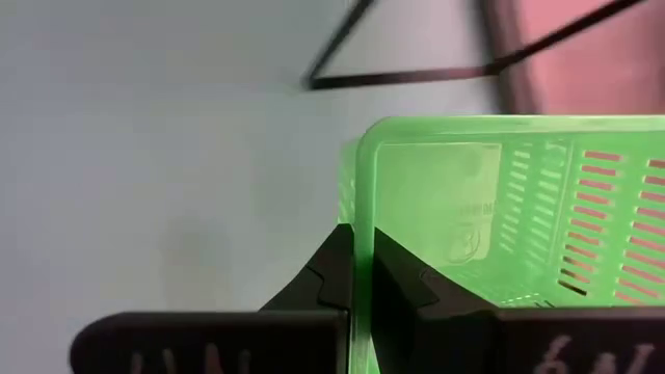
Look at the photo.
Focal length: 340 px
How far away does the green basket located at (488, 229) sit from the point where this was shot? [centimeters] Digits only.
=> 17.4
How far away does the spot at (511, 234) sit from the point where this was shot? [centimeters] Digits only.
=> 17.2
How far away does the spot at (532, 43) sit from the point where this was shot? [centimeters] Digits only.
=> 31.5
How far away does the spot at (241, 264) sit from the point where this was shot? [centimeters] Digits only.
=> 25.0
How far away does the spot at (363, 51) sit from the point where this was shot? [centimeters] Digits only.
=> 29.4
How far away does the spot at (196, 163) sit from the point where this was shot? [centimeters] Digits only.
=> 24.4
